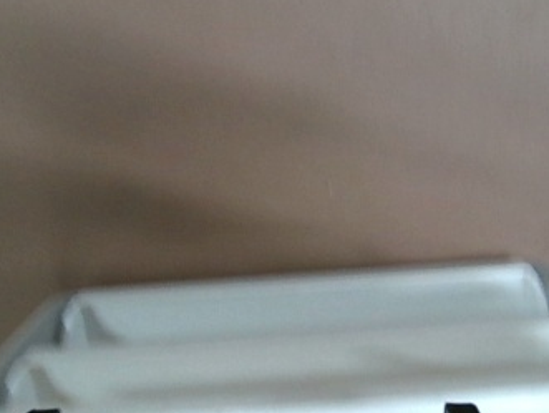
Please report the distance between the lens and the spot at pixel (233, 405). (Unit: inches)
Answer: 8.6 in.
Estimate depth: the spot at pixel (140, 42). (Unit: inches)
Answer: 12.9 in.
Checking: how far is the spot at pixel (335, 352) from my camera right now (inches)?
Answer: 10.7 in.
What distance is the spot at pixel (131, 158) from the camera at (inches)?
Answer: 13.6 in.
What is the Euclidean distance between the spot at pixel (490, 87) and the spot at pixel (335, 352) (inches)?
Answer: 6.3 in.
